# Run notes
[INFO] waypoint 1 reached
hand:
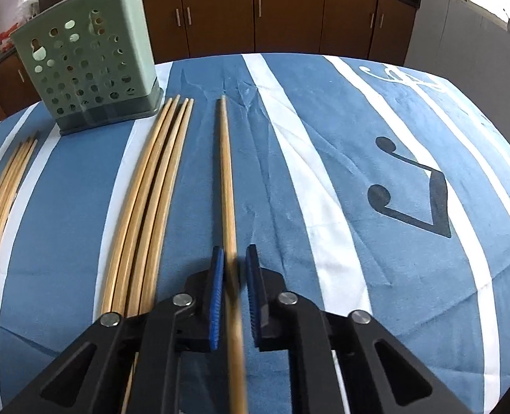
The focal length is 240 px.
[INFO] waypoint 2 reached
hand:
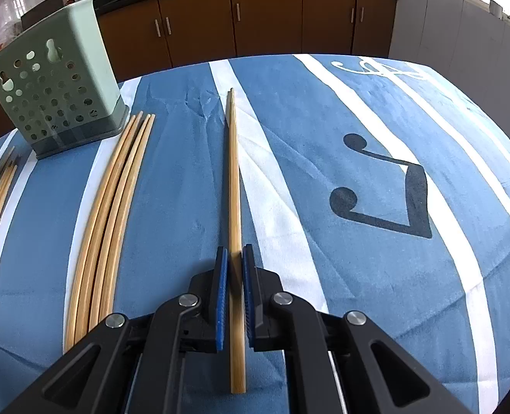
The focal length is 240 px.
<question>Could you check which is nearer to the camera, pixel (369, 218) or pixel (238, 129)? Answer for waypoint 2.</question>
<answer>pixel (369, 218)</answer>
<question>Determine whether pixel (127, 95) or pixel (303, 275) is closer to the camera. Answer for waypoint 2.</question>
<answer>pixel (303, 275)</answer>
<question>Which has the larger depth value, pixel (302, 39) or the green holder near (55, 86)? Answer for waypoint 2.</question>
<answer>pixel (302, 39)</answer>
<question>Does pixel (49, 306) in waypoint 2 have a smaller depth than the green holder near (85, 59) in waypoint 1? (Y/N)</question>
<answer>Y</answer>
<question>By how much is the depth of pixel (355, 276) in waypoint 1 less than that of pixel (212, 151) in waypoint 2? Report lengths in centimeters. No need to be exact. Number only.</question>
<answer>6</answer>
